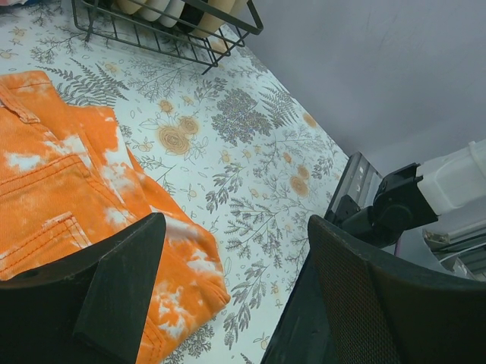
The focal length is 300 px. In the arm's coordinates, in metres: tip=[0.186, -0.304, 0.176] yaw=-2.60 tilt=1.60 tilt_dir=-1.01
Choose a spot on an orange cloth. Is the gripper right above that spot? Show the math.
Orange cloth: at (61, 190)
Spot straight below the gripper: (126, 307)
Offset right in the picture ≈ -0.081 m
Offset up in the picture ≈ 0.061 m
Picture right, in the arm's axes = (cos(yaw), sin(yaw)) = (cos(-2.60), sin(-2.60)) = (-0.857, -0.516)
Picture up, in the arm's axes = (-sin(yaw), cos(yaw)) = (0.516, -0.857)
Move = offset right · picture right + offset up · picture up = -0.081 · (-0.857, -0.516) + 0.061 · (0.516, -0.857) = (0.101, -0.010) m
Target = tip + move = (0.186, -0.304) + (0.101, -0.010) = (0.287, -0.314) m
Length of the move = √(0.101² + (-0.010)²) = 0.101 m
Lined up (within 0.02 m)? 0.101 ≥ 0.02, so no
